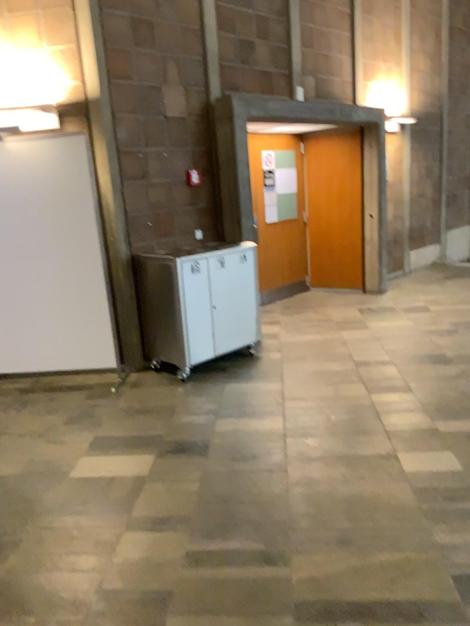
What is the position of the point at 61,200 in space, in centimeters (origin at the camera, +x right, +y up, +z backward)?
(-131, 83, -390)

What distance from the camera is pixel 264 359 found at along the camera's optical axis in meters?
4.56

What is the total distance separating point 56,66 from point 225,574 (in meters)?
3.69

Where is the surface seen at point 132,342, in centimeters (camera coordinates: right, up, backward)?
(-90, -27, -450)

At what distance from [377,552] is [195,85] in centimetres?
401

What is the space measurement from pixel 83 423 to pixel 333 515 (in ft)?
6.24

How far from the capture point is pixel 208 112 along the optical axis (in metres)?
4.72

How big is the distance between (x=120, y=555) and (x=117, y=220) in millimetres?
2682

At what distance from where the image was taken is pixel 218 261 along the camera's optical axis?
422cm

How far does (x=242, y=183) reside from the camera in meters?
4.81

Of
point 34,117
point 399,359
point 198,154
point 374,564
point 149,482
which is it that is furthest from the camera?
point 198,154

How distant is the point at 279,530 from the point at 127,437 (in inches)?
52.5

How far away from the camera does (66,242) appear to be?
3980mm

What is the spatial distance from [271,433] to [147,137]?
263 cm

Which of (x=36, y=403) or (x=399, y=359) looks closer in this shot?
(x=36, y=403)

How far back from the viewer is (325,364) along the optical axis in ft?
14.2

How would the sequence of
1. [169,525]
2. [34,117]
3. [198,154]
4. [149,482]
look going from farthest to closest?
1. [198,154]
2. [34,117]
3. [149,482]
4. [169,525]

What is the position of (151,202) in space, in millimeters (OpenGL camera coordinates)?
(-716, 921, -4414)

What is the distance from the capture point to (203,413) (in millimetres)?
3572

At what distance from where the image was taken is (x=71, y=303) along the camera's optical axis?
410cm

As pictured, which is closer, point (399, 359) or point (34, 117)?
point (34, 117)

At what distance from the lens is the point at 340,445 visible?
3.01m

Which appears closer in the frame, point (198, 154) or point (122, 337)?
point (122, 337)
